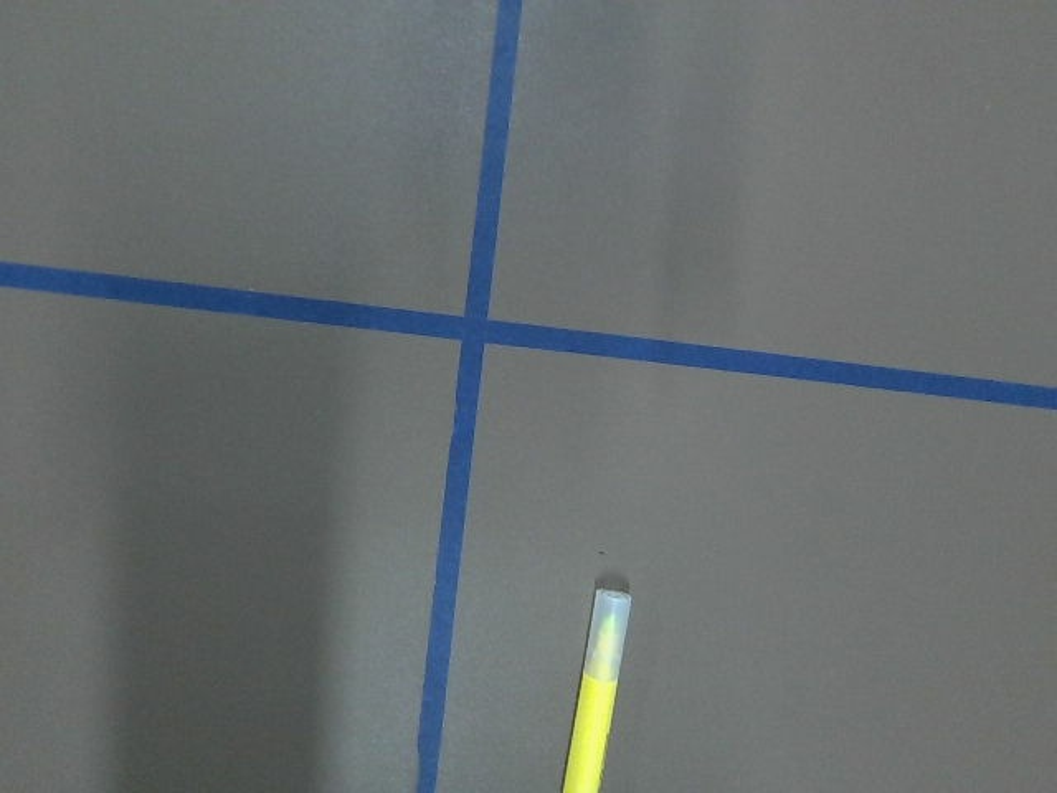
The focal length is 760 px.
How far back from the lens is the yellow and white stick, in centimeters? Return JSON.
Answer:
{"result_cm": 33.1}
